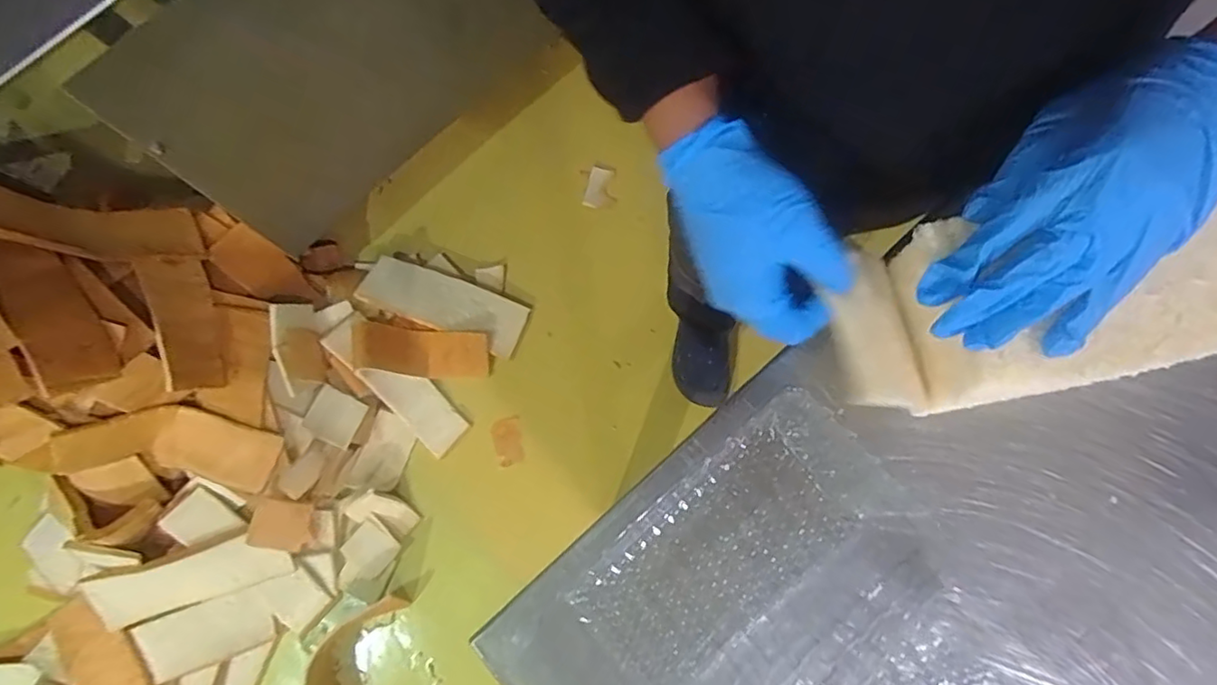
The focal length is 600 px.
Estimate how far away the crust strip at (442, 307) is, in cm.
128.7
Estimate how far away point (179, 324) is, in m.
1.04
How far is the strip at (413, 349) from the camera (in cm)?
124.4
